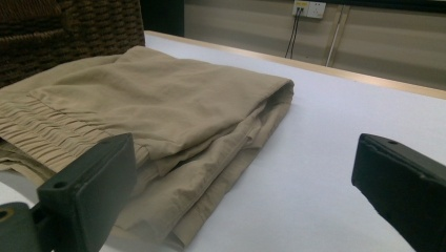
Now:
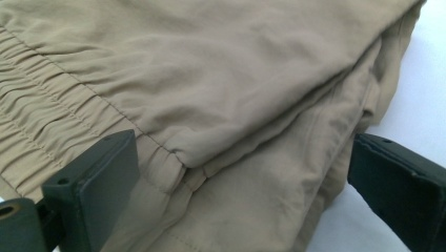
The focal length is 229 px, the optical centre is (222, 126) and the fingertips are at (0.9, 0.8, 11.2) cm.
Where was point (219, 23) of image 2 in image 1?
[175, 98]
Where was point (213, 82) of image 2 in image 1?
[168, 127]
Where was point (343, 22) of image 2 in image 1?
[242, 97]
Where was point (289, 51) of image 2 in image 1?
[213, 112]
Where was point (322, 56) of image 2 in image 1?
[228, 114]
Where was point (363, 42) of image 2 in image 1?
[248, 108]
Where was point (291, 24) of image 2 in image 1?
[216, 98]
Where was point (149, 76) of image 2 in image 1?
[129, 123]
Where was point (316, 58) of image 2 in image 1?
[225, 115]
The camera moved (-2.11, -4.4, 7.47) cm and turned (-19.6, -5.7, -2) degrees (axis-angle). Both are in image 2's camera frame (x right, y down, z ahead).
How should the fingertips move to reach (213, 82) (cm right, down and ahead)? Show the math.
Same point in image 1: (168, 127)
Lens distortion: small
Without the rotation = (168, 127) rotated by (19.6, 5.7, 2) degrees = (191, 45)
Disparity in y = 45 - 82 = -37 px
Pixels from centre = 45 - 126 = -81 px
Depth = (focal length * move down - pixels from centre * move ahead) / disparity = (229 * (-4.4) - (-81) * 7.47) / (-37) = (-1007.6 - (-605.07)) / (-37) = -402.53 / (-37) = 10.9 cm
Right of the camera = (x - centre x) * depth / focal length = (213 - 222) * 10.9 / 229 = -0.4 cm
Down from the camera = (y - centre y) * depth / focal length = (82 - 126) * 10.9 / 229 = -2.1 cm
Offset = (right, down, depth) - fingertips = (-0.4, -2.1, 10.9) - (0.9, 0.8, 11.2) = (-1.3, -2.9, -0.3) cm
Between the fingers? no
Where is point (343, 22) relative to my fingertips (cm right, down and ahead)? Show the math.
Same point in image 1: (242, 97)
Lens distortion: small
Without the rotation = (242, 97) rotated by (19.6, 5.7, 2) degrees = (272, 10)
Disparity in x = 272 - 343 = -71 px
Pixels from centre = 272 - 222 = 50 px
Depth = (focal length * move right - pixels from centre * move ahead) / disparity = (229 * (-2.11) - 50 * 7.47) / (-71) = (-483.19 - 373.5) / (-71) = -856.69 / (-71) = 12.1 cm
Right of the camera = (x - centre x) * depth / focal length = (343 - 222) * 12.1 / 229 = 6.4 cm
Down from the camera = (y - centre y) * depth / focal length = (22 - 126) * 12.1 / 229 = -5.5 cm
Offset = (right, down, depth) - fingertips = (6.4, -5.5, 12.1) - (0.9, 0.8, 11.2) = (5.5, -6.3, 0.9) cm
Between the fingers? no
